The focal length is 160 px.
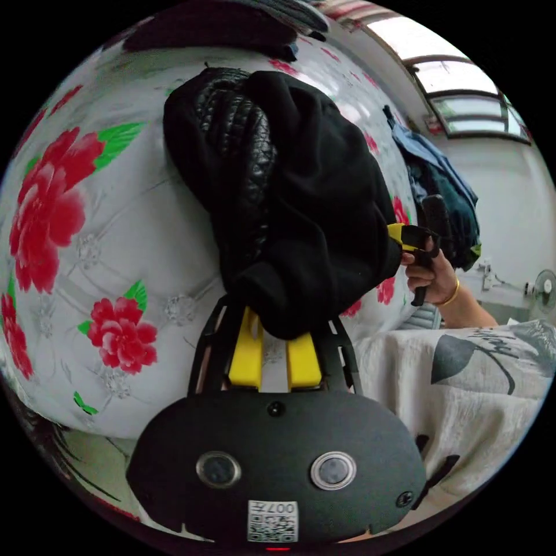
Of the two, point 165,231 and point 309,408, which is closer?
point 309,408

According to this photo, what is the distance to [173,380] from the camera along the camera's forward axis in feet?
0.476

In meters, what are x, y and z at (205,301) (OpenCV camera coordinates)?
(-0.083, 0.020, 0.167)

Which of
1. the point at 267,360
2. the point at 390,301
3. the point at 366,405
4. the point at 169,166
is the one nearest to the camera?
the point at 366,405

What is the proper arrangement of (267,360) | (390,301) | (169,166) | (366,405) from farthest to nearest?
(390,301)
(267,360)
(169,166)
(366,405)

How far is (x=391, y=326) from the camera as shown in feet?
1.448

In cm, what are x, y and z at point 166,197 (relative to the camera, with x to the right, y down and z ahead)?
(-12.0, -9.0, 13.2)

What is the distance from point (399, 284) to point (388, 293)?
0.101 m

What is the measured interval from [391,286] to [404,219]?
0.899ft

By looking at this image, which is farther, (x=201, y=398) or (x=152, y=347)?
(x=152, y=347)

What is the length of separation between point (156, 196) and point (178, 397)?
23.0 centimetres

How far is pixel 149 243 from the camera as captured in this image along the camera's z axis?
0.427 feet

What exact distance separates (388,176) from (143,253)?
0.651 meters

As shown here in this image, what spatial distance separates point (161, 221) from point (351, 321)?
348 millimetres

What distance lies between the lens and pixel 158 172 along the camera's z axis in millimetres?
121

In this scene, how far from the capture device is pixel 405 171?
51.7 cm

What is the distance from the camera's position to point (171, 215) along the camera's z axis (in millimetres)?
138

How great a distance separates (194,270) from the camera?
0.159 m

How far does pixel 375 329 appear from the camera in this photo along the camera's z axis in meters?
0.373

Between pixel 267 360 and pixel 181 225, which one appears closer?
pixel 181 225

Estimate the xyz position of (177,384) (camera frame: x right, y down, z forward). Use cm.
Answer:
(-12.2, 12.0, 14.7)

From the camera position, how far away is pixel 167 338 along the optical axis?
14.5cm

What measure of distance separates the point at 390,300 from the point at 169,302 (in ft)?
1.679
